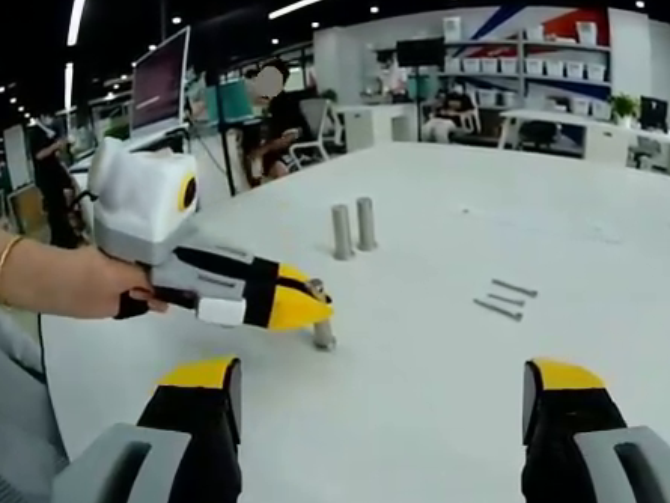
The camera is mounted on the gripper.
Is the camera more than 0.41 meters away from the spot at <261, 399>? no
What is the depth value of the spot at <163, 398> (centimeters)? 10.7 centimeters
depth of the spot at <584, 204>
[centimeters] 45.1 centimeters
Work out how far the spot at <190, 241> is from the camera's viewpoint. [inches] 9.1 inches
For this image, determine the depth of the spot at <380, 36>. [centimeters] 512.1 centimeters
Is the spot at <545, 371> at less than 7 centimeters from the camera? no
